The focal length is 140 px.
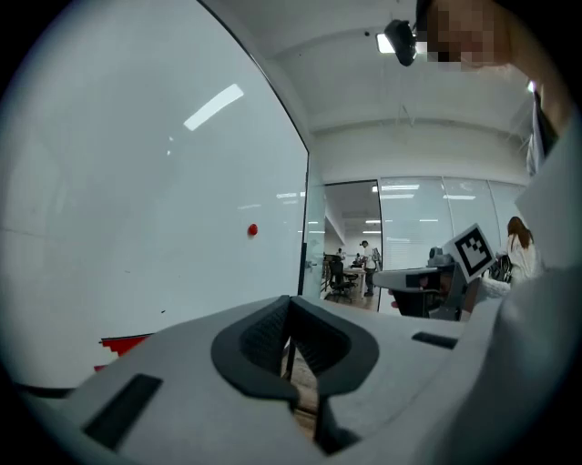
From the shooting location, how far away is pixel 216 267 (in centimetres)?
25.2

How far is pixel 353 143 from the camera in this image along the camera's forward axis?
2.127 m

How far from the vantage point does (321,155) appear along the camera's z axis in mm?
2373

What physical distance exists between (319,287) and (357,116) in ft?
9.300

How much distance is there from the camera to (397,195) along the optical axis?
1740mm

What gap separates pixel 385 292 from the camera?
160.1 centimetres

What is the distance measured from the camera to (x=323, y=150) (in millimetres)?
2373

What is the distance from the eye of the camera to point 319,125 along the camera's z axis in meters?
2.068

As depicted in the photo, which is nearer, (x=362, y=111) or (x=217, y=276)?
(x=217, y=276)

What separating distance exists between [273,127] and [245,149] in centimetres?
21.0

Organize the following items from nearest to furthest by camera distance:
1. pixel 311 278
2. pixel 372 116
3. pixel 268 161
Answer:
pixel 268 161 → pixel 311 278 → pixel 372 116

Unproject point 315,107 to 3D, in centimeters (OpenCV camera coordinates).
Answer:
(43.1, -215.6, 185.6)

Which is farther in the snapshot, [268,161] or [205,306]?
[268,161]

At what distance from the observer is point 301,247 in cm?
68.4

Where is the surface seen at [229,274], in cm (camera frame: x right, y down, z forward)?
(-13.6, 9.3, 28.1)

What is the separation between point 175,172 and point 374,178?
2.440 m

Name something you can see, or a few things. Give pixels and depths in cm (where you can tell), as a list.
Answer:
- whiteboard (136,182)
- red magnet (252,230): 34.7 cm

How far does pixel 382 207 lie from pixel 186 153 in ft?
7.444
